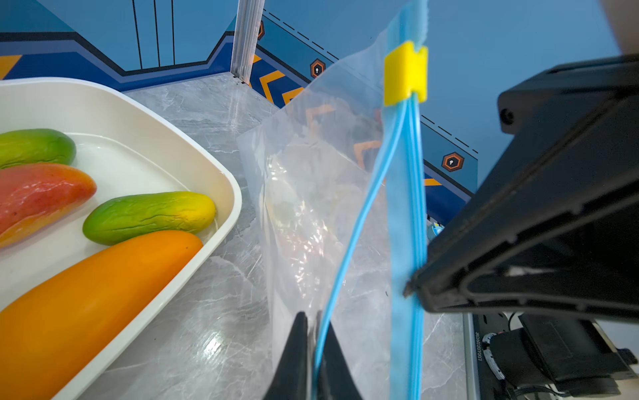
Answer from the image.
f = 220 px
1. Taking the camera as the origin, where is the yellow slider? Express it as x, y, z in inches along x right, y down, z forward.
(1.1, -1.4, 2.7)
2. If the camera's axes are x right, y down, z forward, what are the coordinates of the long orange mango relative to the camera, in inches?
(-6.8, 2.8, 6.7)
